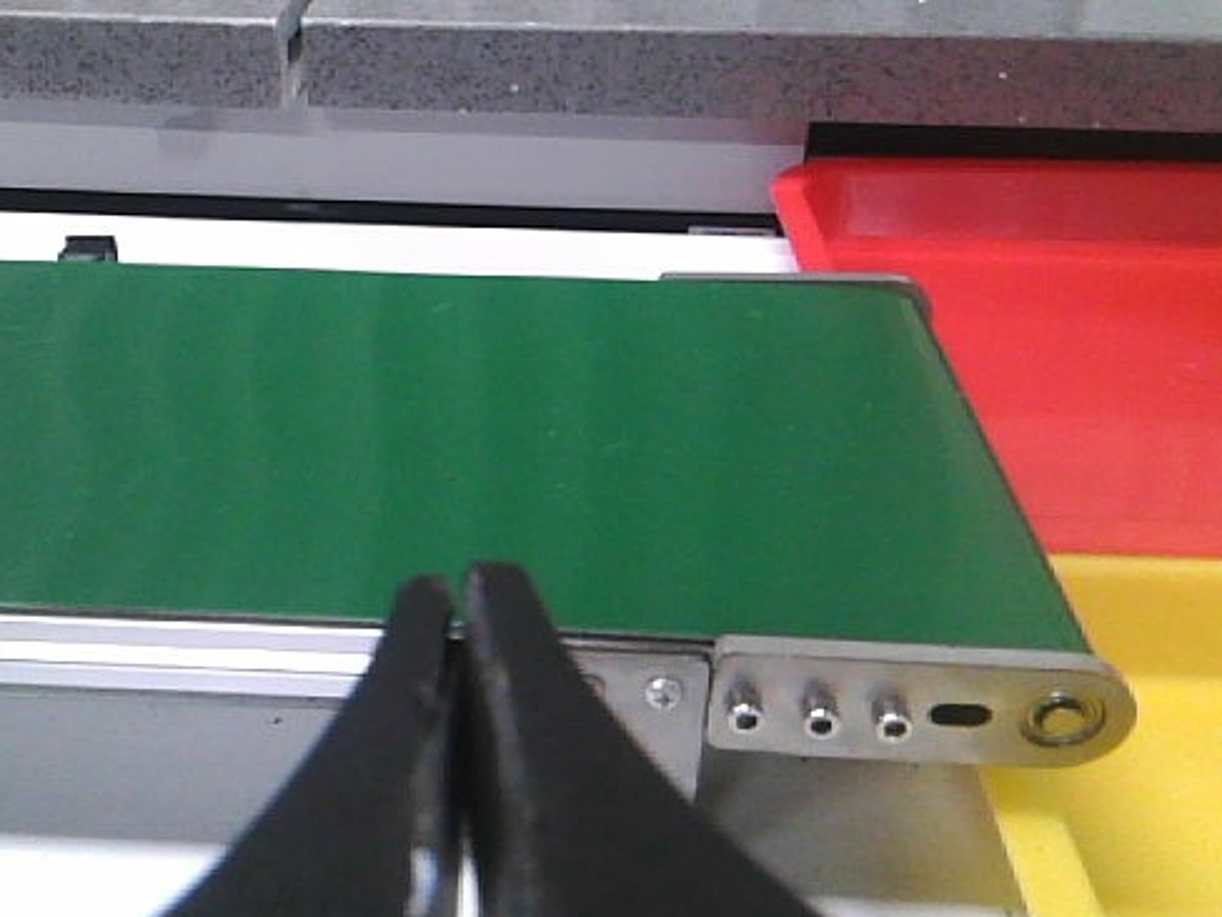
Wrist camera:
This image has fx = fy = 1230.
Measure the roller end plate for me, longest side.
8.1 cm
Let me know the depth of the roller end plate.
24.2 cm
